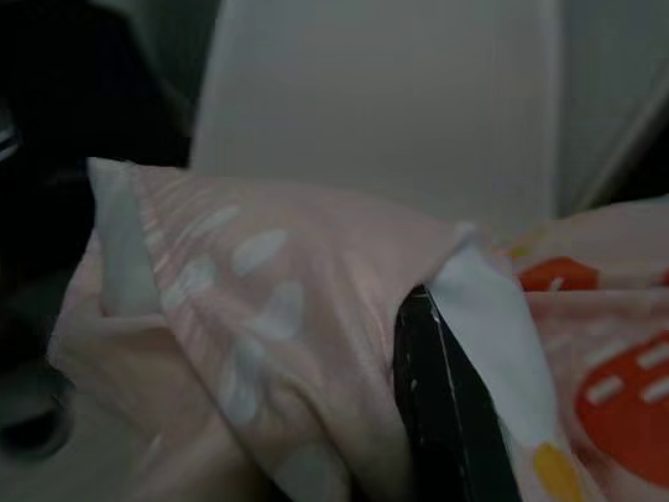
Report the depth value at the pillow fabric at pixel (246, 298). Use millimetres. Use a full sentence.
The pillow fabric at pixel (246, 298) has a depth from the camera of 104 mm.
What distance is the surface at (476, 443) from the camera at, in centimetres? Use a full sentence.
The distance between the lens and the surface at (476, 443) is 6.8 cm.
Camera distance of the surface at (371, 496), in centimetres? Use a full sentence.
Measured from the camera, the surface at (371, 496) is 7.2 cm away.
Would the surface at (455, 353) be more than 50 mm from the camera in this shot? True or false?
True.
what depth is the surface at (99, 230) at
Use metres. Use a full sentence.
Measured from the camera, the surface at (99, 230) is 0.171 m away.
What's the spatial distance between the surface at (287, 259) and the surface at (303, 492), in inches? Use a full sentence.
The estimated distance from the surface at (303, 492) to the surface at (287, 259) is 1.9 in.
